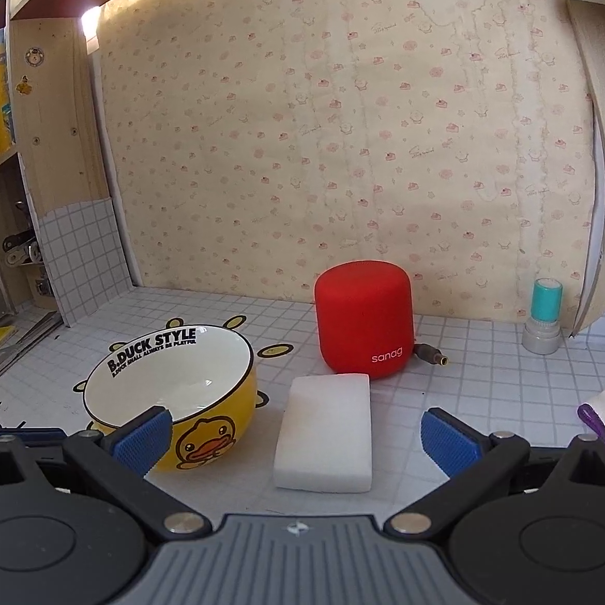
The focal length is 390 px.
Would shoving the bowl seen at (175,390) leftward bring it closer to the middle of the picture?
no
In a y-up frame laid over the photo, is the y component of the offset vector from the sponge toward the speaker negative or positive?
positive
